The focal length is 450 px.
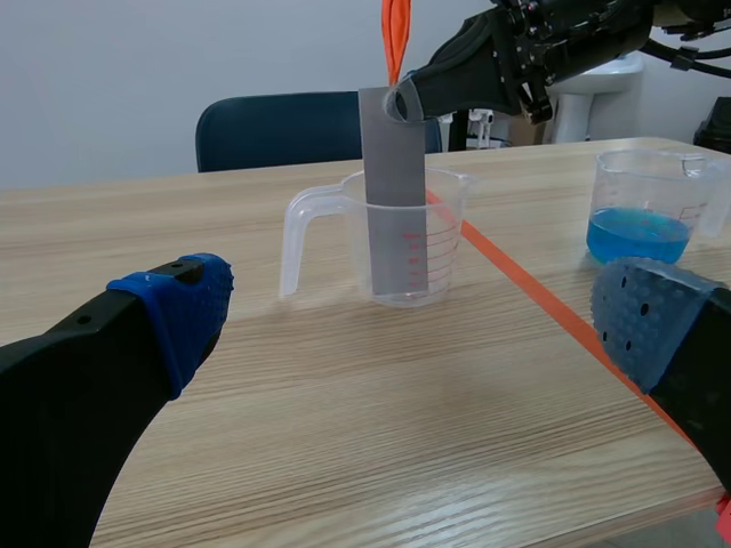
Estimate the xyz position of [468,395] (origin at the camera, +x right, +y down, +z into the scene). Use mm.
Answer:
(58, 66, 260)

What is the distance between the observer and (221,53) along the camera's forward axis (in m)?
1.340

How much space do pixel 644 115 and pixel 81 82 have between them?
8.847 ft

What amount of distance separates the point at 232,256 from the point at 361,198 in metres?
0.149

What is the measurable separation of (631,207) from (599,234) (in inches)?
1.43

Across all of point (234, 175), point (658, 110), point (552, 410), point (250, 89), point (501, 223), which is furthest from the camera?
point (658, 110)

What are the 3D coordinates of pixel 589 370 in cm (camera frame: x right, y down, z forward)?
(13.8, 5.5, 27.9)

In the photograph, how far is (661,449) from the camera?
22.6 centimetres

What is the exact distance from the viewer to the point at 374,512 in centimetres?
19.8

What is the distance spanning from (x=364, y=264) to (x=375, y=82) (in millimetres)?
1538

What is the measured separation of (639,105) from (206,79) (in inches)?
91.58

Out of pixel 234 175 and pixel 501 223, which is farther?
pixel 234 175

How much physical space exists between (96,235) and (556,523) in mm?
478

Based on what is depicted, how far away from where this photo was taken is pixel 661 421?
0.242 meters

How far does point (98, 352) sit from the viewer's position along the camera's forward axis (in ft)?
0.237

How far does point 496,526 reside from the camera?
0.192 metres

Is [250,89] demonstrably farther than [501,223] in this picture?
Yes

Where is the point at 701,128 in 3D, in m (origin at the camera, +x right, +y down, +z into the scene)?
(1.761, -0.815, 2.354)

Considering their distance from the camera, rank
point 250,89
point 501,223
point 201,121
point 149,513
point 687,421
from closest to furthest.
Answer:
point 687,421
point 149,513
point 501,223
point 201,121
point 250,89

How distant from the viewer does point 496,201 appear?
21.23 inches

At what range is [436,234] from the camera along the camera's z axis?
299 millimetres

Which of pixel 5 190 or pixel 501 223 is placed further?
pixel 5 190

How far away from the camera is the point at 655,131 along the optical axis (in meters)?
2.534
